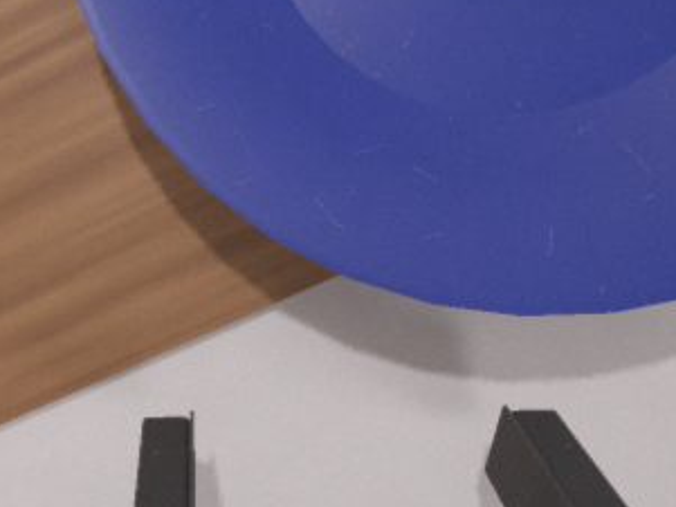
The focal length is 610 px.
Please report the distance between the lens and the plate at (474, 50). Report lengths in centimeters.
15.5

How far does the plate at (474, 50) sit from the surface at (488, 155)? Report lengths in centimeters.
2.5

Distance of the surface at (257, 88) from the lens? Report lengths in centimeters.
13.9

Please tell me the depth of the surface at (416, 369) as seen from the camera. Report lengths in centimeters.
16.4

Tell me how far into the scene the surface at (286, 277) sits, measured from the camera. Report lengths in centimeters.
15.5

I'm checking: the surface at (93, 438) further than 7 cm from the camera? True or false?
true

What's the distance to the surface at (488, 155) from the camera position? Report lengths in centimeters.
15.3

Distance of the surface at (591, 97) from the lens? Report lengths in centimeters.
16.0

